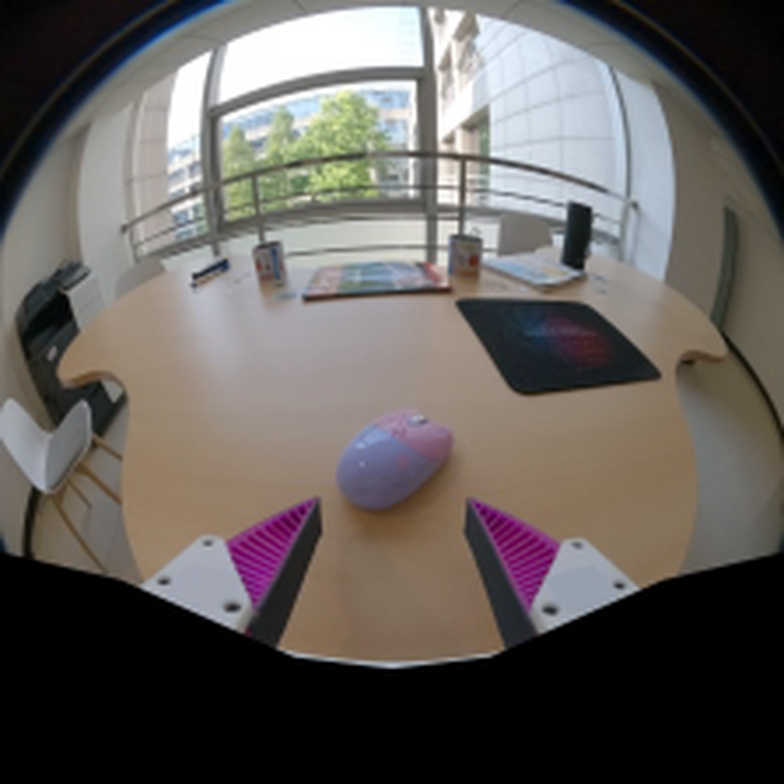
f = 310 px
Does the pale lilac mouse at (397, 453) fit in 4 centimeters of space side to side?
1) Yes
2) No
-> 2)
Which is further off, the pale lilac mouse at (397, 453) or the dark speaker at (579, 215)?
1) the pale lilac mouse
2) the dark speaker
-> 2)
Quick check: how far is the pale lilac mouse at (397, 453) from the dark speaker at (579, 215)?
1) 272.1 centimeters
2) 86.4 centimeters
3) 153.3 centimeters
-> 2)
